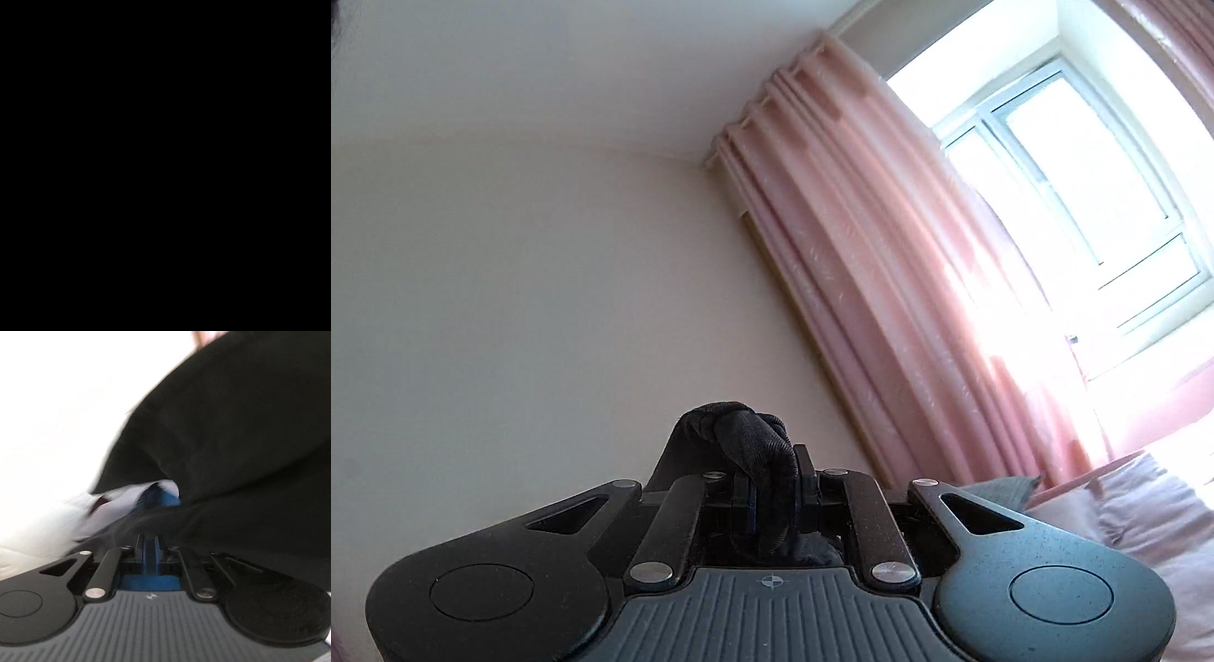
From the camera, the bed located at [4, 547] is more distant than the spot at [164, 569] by 265mm.
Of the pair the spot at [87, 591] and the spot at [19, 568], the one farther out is the spot at [19, 568].
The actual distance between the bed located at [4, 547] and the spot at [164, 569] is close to 518mm.
